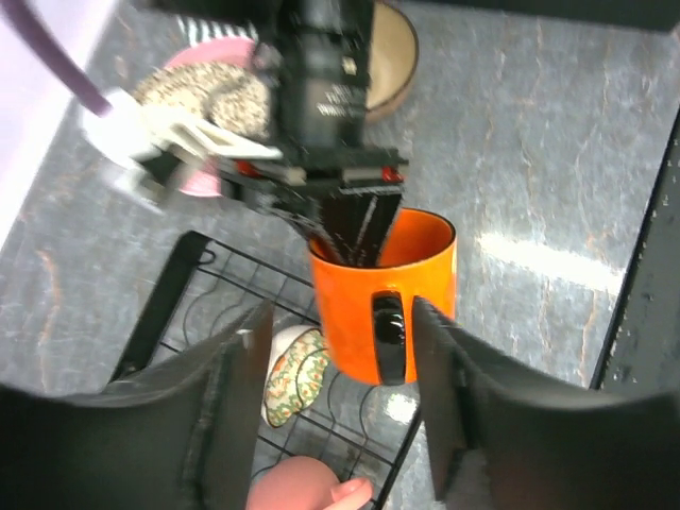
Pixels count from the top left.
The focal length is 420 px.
the depth move for the dish rack @ column 359, row 427 to reach the orange mug @ column 364, row 303, relative to the camera, is closer
toward the small floral bowl @ column 301, row 358, the camera-relative depth direction for the orange mug @ column 364, row 303: farther
Decreasing the gripper's distance from the small floral bowl @ column 301, row 358 requires a lateral move to the left.
